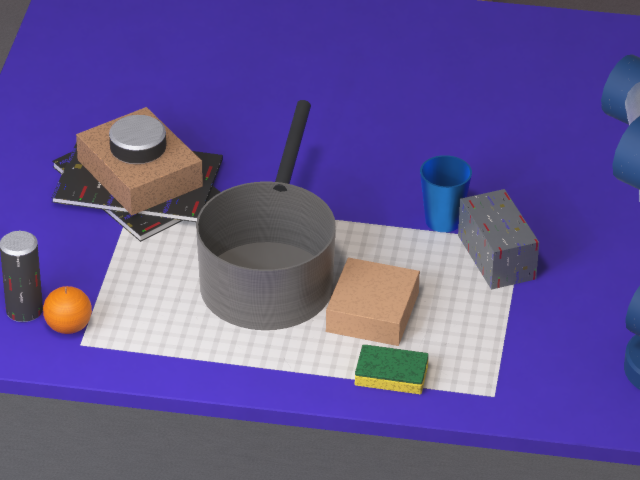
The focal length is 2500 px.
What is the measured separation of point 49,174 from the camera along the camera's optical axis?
3852mm

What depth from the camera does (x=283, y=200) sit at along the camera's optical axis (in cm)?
367.3

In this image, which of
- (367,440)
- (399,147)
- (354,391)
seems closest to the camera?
(354,391)

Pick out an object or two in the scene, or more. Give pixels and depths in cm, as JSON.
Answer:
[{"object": "can", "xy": [21, 276], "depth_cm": 353.1}]

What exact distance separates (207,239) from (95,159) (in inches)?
9.80

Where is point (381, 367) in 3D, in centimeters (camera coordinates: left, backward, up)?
(-8.6, -348.8, -17.8)

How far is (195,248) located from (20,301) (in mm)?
298

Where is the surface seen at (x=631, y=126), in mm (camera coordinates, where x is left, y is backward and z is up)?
(-397, -3188, 144)

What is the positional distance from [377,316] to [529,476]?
3.682 feet

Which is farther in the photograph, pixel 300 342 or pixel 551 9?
pixel 551 9

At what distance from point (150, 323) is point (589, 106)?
853mm

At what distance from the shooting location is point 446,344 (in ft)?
11.691

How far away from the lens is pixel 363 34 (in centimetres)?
414.1

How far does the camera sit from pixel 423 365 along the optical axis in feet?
11.458

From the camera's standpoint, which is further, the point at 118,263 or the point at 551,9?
the point at 551,9

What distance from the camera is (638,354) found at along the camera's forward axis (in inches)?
137.83

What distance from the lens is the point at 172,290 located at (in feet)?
11.965

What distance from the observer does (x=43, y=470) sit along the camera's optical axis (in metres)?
4.573
